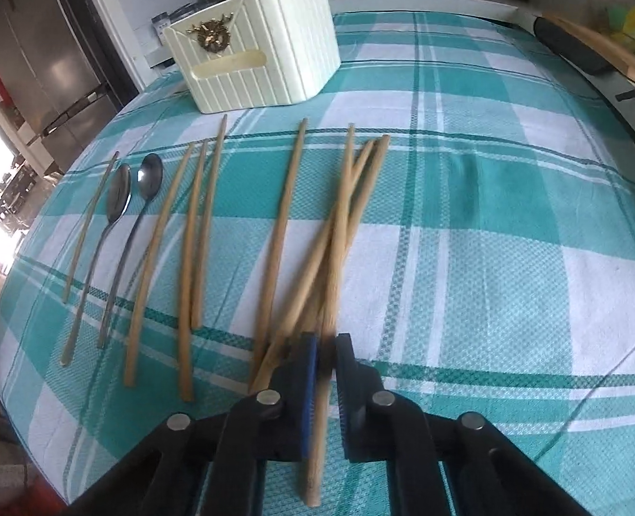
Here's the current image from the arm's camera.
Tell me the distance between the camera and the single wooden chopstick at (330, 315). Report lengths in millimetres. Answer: roughly 135 mm
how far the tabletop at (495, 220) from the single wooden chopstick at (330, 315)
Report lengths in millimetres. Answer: roughly 110 mm
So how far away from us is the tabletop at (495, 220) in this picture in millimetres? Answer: roughly 146 mm
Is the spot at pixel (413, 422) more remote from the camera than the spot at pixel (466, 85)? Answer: no
